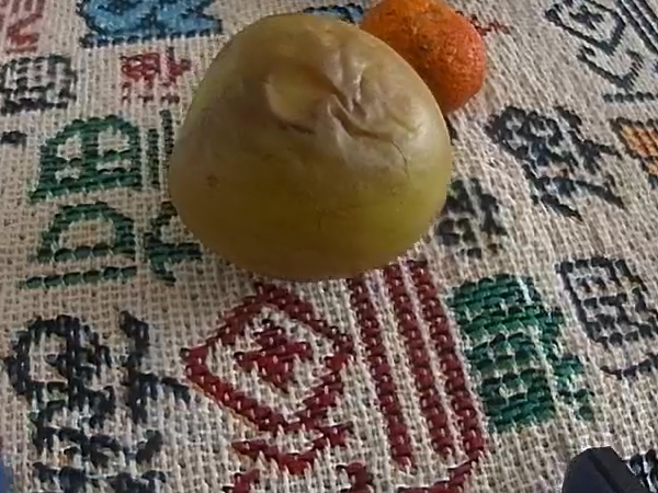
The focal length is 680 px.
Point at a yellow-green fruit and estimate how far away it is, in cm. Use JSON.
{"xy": [316, 153], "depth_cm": 10.3}
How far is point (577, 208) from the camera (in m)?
0.150
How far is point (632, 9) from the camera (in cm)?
19.7
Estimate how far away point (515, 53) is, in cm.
17.9
